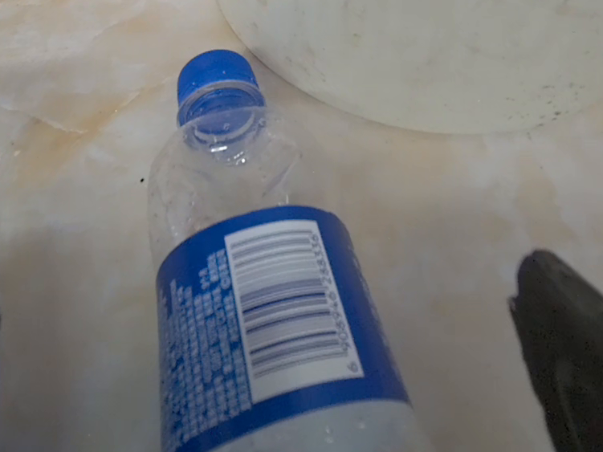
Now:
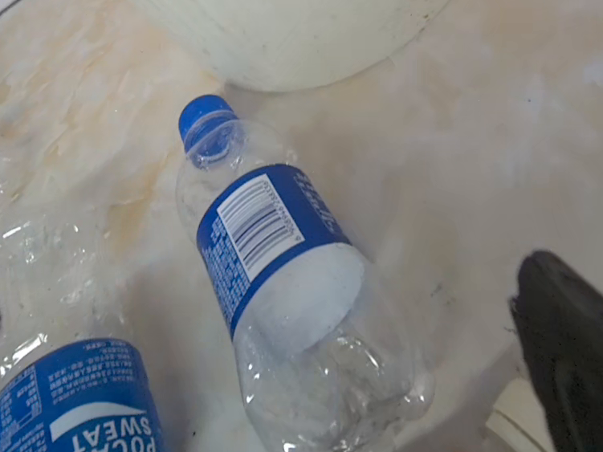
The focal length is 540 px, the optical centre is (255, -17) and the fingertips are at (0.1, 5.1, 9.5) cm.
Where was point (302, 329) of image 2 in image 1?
out of view
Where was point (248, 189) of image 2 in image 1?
[284, 233]
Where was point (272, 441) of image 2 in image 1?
out of view
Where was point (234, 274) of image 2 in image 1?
[225, 368]
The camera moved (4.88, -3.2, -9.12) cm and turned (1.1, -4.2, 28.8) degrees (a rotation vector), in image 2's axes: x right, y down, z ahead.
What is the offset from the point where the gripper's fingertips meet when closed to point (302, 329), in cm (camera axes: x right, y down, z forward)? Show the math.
Same point in image 1: out of view, so can't triangulate
Depth by eye ≈ 19.4 cm
Right of the camera ≈ 1.7 cm
Down from the camera ≈ 11.7 cm
Offset = (right, down, depth) - fingertips = (1.7, 11.7, 19.4) - (0.1, 5.1, 9.5) = (1.6, 6.6, 9.9) cm
Between the fingers? no
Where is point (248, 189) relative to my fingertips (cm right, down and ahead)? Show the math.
Same point in image 1: (284, 233)
Lens distortion: small
With the camera's turn undone = (284, 233) rotated by (-1.1, 4.2, -28.8) degrees = (445, 193)
Shift in x = 445 - 248 = 197 px
Pixels from centre = 445 - 255 = 190 px
Depth = (focal length · move right - pixels from centre · move ahead) / shift = (540 · 4.88 - 190 · (-9.12)) / 197 = (2635.2 - (-1732.8)) / 197 = 4368 / 197 = 22.2 cm
Right of the camera ≈ -0.3 cm
Down from the camera ≈ 7.9 cm
Offset = (right, down, depth) - fingertips = (-0.3, 7.9, 22.2) - (0.1, 5.1, 9.5) = (-0.4, 2.8, 12.7) cm
Between the fingers? no
